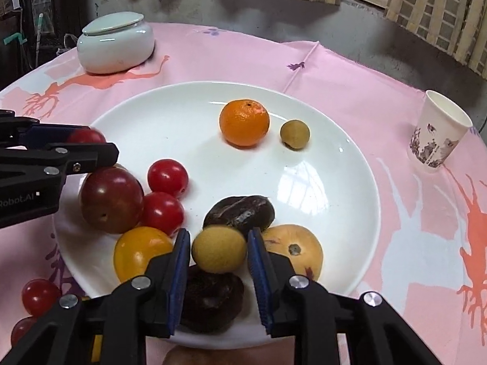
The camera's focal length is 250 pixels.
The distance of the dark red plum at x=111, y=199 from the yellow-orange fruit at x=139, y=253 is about 32 mm.
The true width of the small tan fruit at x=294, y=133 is 29 mm.
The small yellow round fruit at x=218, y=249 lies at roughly 117 mm from the camera.
